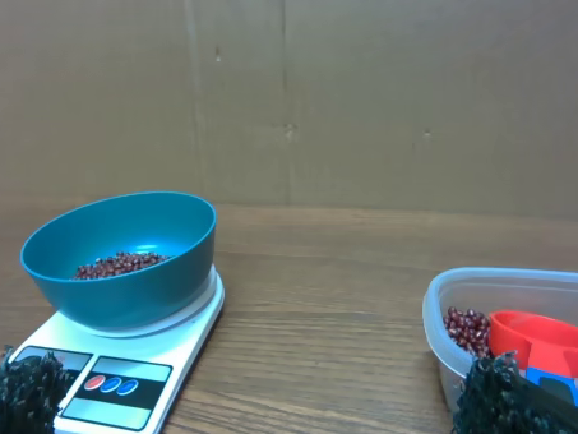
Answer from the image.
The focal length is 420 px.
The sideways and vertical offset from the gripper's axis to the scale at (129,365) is 11 cm to the left and 16 cm down.
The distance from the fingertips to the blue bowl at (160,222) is 37 cm.
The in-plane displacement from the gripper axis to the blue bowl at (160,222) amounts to 12 cm to the left and 11 cm down.
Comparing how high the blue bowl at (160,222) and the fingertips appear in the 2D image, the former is higher.
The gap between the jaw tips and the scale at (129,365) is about 27 cm.
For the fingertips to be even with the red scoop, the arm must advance 12 cm.
